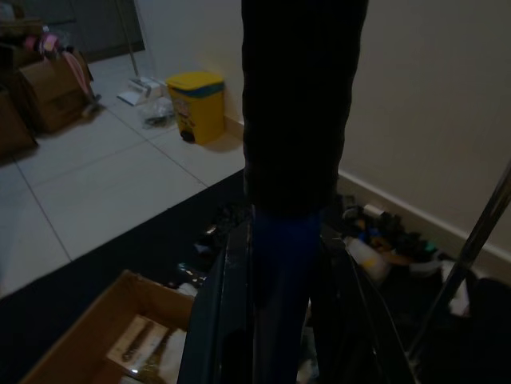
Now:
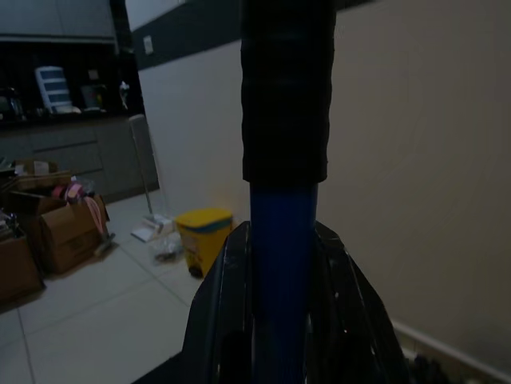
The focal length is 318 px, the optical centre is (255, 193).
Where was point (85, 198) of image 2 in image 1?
[64, 53]
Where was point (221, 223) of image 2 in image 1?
[214, 87]
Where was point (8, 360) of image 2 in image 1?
[21, 205]
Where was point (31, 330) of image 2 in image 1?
[35, 182]
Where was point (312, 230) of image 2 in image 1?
on the gripper
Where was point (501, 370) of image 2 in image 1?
[448, 223]
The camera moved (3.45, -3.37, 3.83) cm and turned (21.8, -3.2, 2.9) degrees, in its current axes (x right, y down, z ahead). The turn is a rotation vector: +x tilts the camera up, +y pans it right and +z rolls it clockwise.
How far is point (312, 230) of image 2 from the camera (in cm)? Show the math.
Same point in image 1: it moves with the camera, so can't triangulate
Depth by eye ≈ 7.8 cm
